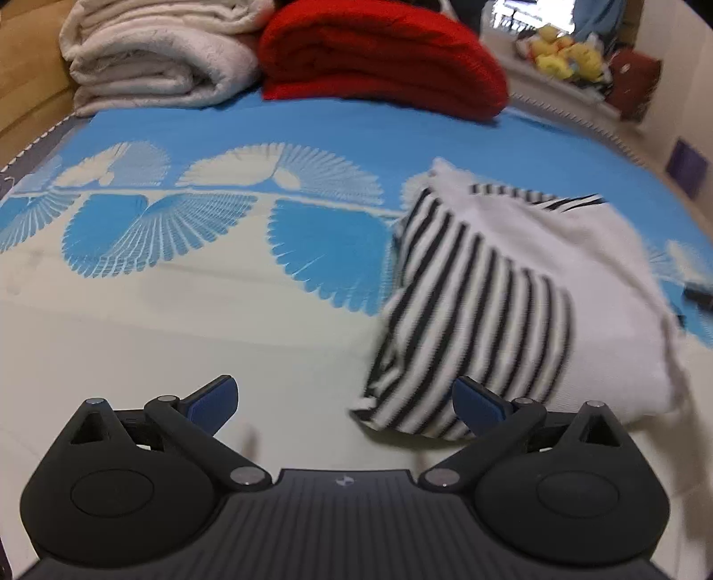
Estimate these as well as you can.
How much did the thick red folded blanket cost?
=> Can't tell from the photo.
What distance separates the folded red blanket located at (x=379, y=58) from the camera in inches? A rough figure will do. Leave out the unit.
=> 22
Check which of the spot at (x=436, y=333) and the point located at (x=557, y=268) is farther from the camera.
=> point located at (x=557, y=268)
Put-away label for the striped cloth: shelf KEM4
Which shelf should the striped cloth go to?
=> Shelf KEM4
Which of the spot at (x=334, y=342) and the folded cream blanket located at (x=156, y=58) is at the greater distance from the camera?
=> folded cream blanket located at (x=156, y=58)
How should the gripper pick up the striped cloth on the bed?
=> Pinch a raised fold of the fabric gently and lift it slowly so it doesn't snag on the bedding.
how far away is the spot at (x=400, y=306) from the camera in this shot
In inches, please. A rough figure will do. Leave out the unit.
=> 8
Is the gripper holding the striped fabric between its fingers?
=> No, the gripper's fingers are open and apart.
